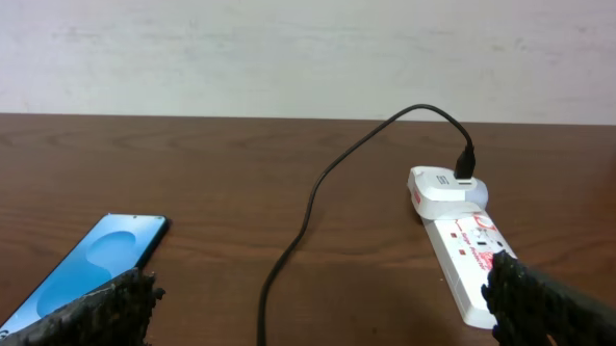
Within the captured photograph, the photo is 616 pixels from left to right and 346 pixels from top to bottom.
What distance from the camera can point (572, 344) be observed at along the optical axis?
0.06 metres

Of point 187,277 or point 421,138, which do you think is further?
point 421,138

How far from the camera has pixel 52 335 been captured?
63 millimetres

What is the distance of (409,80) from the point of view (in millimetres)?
582

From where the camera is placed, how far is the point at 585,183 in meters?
0.45

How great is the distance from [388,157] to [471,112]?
0.22 metres

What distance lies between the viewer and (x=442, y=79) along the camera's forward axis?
0.58 metres

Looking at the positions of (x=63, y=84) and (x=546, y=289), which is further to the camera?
(x=63, y=84)

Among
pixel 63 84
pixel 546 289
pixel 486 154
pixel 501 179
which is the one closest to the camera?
pixel 546 289

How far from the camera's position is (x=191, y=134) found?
1.864 feet

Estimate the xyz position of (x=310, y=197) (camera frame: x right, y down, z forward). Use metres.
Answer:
(0.003, 0.029, 0.390)

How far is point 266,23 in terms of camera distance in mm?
539

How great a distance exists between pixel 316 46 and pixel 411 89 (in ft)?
0.59

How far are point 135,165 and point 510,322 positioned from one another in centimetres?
49.6

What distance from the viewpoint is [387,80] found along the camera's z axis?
0.58 meters

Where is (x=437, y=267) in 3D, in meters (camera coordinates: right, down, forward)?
(0.123, 0.090, 0.320)

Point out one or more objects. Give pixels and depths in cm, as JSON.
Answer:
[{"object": "socket", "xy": [468, 258], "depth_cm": 29.6}]

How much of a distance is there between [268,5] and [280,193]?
306mm
